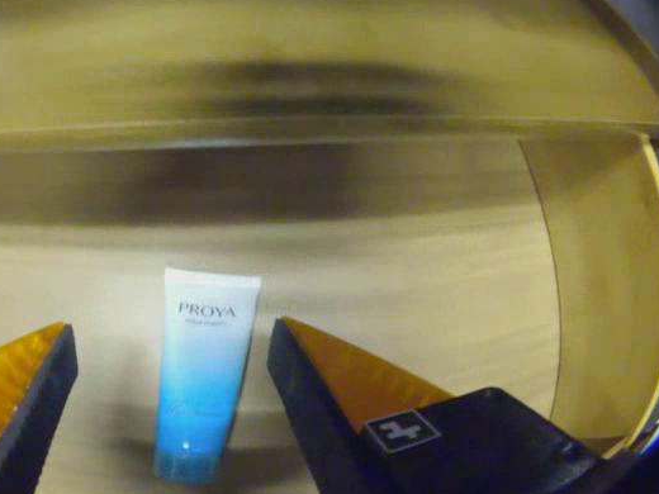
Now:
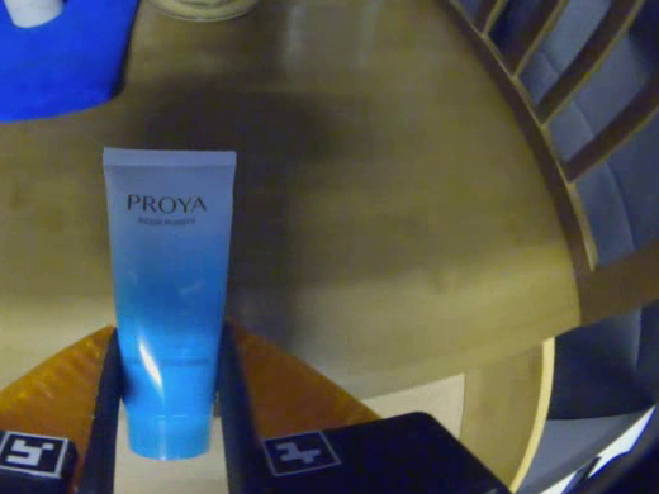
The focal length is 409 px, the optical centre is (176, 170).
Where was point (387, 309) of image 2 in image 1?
[454, 26]
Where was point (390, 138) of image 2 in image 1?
out of view
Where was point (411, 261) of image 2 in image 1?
[461, 0]
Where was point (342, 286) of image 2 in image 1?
[393, 0]
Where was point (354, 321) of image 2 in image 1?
[419, 27]
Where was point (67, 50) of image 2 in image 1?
out of view
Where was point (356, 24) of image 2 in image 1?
out of view
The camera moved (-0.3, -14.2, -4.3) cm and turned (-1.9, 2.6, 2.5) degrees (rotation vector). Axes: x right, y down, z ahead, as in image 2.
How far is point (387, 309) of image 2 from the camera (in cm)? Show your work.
In image 1: (454, 26)
Lens distortion: too large to triangulate
Depth ≈ 15.9 cm
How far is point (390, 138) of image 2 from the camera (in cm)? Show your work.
In image 1: out of view, so can't triangulate
Depth ≈ 20.7 cm
